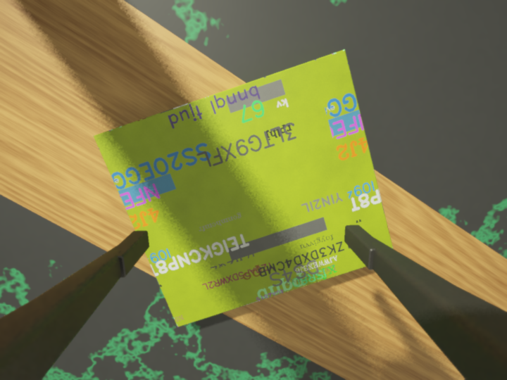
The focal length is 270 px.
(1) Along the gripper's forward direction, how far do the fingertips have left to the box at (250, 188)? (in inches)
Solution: 3.6 in
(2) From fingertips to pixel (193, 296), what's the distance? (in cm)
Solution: 14.1 cm
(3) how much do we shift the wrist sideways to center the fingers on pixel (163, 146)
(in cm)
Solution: left by 7.0 cm
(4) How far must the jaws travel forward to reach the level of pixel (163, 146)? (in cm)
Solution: 9.3 cm
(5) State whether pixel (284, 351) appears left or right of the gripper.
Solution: right
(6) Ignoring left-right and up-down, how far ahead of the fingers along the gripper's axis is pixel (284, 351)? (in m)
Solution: 0.108 m
